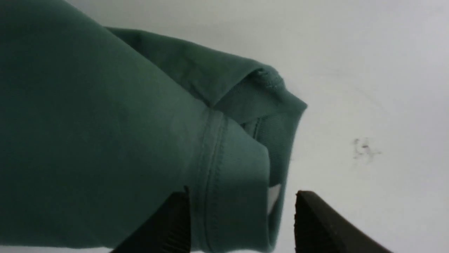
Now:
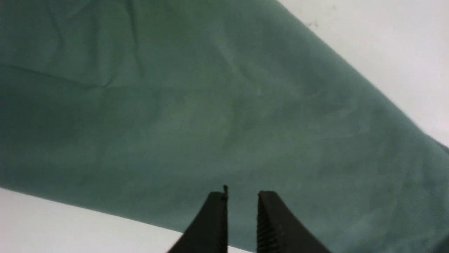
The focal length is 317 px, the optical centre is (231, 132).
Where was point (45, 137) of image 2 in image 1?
out of view
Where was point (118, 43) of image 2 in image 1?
out of view
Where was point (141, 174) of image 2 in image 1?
out of view
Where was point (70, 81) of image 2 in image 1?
out of view
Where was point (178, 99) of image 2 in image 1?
out of view
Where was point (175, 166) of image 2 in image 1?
out of view
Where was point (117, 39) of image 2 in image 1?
out of view
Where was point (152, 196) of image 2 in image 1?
out of view
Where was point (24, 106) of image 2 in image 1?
out of view
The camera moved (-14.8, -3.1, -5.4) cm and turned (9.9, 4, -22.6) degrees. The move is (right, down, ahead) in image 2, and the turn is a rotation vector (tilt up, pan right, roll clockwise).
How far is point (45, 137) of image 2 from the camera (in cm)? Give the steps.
Match in image 1: out of view, so can't triangulate
Estimated depth ≈ 25.7 cm
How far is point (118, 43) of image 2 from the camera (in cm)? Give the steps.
Match in image 1: out of view, so can't triangulate
Estimated depth ≈ 24.3 cm
